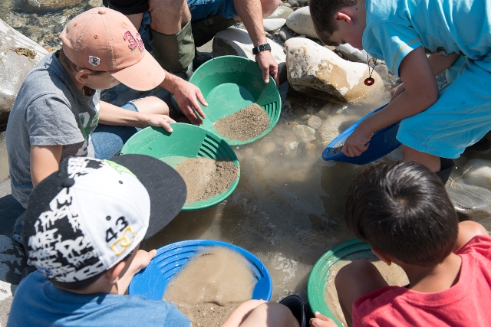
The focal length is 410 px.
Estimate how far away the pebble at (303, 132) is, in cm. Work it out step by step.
Edges: (292, 129), (315, 133)
Physical size ~ 15.8 cm
Apparent size = sqrt((315 - 292)**2 + (133 - 129)**2) = 23 px
Depth = focal length * physical size / apparent size = 410 * 15.8 / 23 = 281.7 cm
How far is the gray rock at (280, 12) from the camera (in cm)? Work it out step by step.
Edges: (267, 17), (293, 10)
Physical size ~ 25.8 cm
Apparent size = sqrt((293 - 267)**2 + (17 - 10)**2) = 27 px
Depth = focal length * physical size / apparent size = 410 * 25.8 / 27 = 391.8 cm
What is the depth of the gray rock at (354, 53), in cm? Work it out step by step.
Edges: (335, 47), (368, 60)
Physical size ~ 27.7 cm
Apparent size = sqrt((368 - 335)**2 + (60 - 47)**2) = 35 px
Depth = focal length * physical size / apparent size = 410 * 27.7 / 35 = 324.5 cm
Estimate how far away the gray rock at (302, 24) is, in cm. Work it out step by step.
Edges: (304, 6), (314, 38)
Physical size ~ 28.8 cm
Apparent size = sqrt((314 - 304)**2 + (38 - 6)**2) = 34 px
Depth = focal length * physical size / apparent size = 410 * 28.8 / 34 = 347.3 cm
